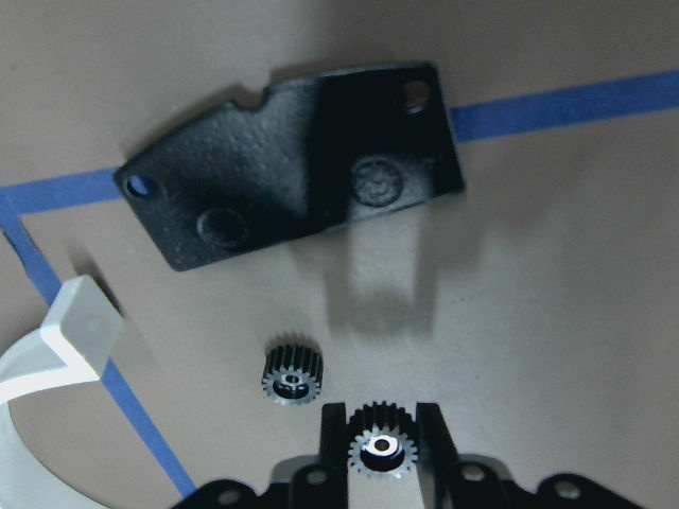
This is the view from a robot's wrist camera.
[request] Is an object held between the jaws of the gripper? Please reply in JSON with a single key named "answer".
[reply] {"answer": "yes"}
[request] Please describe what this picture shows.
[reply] The picture shows a black gripper holding a small toothed gear above a tan surface marked with blue lines, with a similar gear, a flat black plate and a curved white object nearby.
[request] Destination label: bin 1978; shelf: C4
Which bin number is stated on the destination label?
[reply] The destination label states bin 1978.
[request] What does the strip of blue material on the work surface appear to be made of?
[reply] It appears to be made of adhesive tape.
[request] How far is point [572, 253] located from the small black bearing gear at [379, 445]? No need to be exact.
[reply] ~8 cm.
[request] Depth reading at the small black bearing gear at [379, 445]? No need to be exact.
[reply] ~13 cm.
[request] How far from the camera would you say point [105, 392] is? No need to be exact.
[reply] ~20 cm.
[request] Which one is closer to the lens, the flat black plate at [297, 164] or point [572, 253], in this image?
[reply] The flat black plate at [297, 164].
